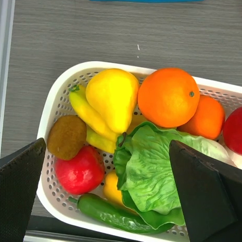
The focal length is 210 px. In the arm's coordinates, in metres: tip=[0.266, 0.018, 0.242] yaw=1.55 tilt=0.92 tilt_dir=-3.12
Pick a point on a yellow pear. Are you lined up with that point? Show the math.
Yellow pear: pixel (113, 96)
Going straight down, the gripper lands at: (115, 135)
Offset right in the picture ≈ -0.002 m
Offset up in the picture ≈ 0.049 m
Picture right, in the arm's axes = (cos(yaw), sin(yaw)) = (cos(1.55), sin(1.55)) = (0.021, 1.000)
Picture up, in the arm's axes = (-sin(yaw), cos(yaw)) = (-1.000, 0.021)
Move = offset right × picture right + offset up × picture up = -0.002 × (0.021, 1.000) + 0.049 × (-1.000, 0.021) = (-0.049, -0.001) m
New position = tip + move = (0.266, 0.018) + (-0.049, -0.001) = (0.217, 0.017) m
Distance to move = √((-0.049)² + (-0.001)²) = 0.049 m
Lined up (within 0.02 m)? 0.049 ≥ 0.02, so no
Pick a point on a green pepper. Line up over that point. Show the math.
Green pepper: pixel (113, 214)
Going straight down, the gripper lands at: (115, 135)
Offset right in the picture ≈ -0.004 m
Offset up in the picture ≈ -0.112 m
Picture right, in the arm's axes = (cos(yaw), sin(yaw)) = (cos(1.55), sin(1.55)) = (0.021, 1.000)
Picture up, in the arm's axes = (-sin(yaw), cos(yaw)) = (-1.000, 0.021)
Move = offset right × picture right + offset up × picture up = -0.004 × (0.021, 1.000) + (-0.112) × (-1.000, 0.021) = (0.112, -0.006) m
New position = tip + move = (0.266, 0.018) + (0.112, -0.006) = (0.378, 0.012) m
Distance to move = √(0.112² + (-0.006)²) = 0.112 m
Lined up before moving (within 0.02 m)? 0.112 ≥ 0.02, so no
